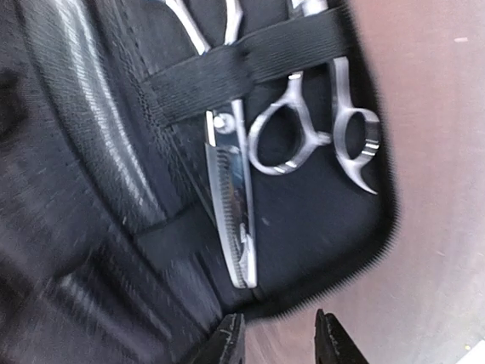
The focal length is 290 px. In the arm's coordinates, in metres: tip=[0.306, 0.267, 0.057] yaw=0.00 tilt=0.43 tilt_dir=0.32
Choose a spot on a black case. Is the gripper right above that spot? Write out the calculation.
Black case: pixel (76, 225)
Spot straight below the gripper: (249, 277)
Offset right in the picture ≈ -0.065 m
Offset up in the picture ≈ 0.038 m
Picture right, in the arm's axes = (cos(yaw), sin(yaw)) = (cos(0.00), sin(0.00)) = (1.000, 0.000)
Picture up, in the arm's axes = (-sin(yaw), cos(yaw)) = (0.000, 1.000)
Move = offset right × picture right + offset up × picture up = -0.065 × (1.000, 0.000) + 0.038 × (0.000, 1.000) = (-0.065, 0.038) m
New position = tip + move = (0.306, 0.267) + (-0.065, 0.038) = (0.241, 0.305) m
Distance to move = √((-0.065)² + 0.038²) = 0.075 m
Lined up (within 0.02 m)? 0.075 ≥ 0.02, so no
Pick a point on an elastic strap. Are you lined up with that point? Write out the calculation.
Elastic strap: pixel (211, 72)
Spot straight below the gripper: (249, 277)
Offset right in the picture ≈ -0.011 m
Offset up in the picture ≈ 0.085 m
Picture right, in the arm's axes = (cos(yaw), sin(yaw)) = (cos(0.00), sin(0.00)) = (1.000, 0.000)
Picture up, in the arm's axes = (-sin(yaw), cos(yaw)) = (0.000, 1.000)
Move = offset right × picture right + offset up × picture up = -0.011 × (1.000, 0.000) + 0.085 × (0.000, 1.000) = (-0.011, 0.085) m
New position = tip + move = (0.306, 0.267) + (-0.011, 0.085) = (0.295, 0.352) m
Distance to move = √((-0.011)² + 0.085²) = 0.086 m
Lined up (within 0.02 m)? 0.086 ≥ 0.02, so no
